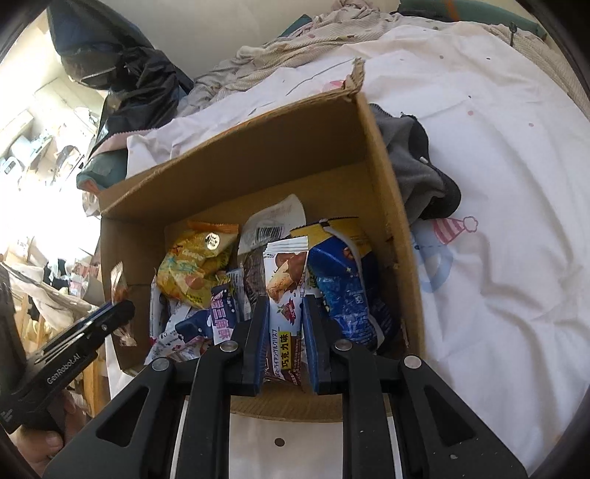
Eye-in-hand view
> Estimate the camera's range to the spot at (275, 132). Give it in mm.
136
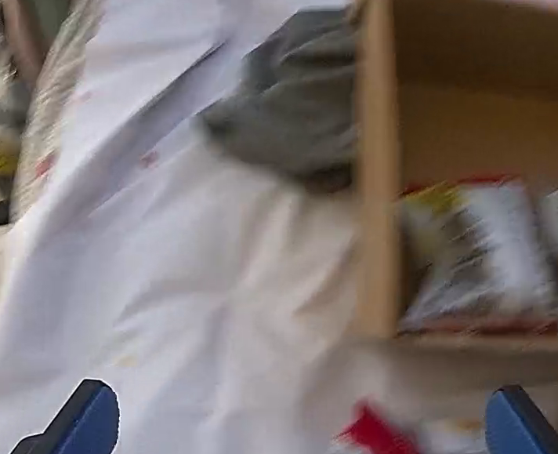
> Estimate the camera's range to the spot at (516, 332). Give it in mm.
227
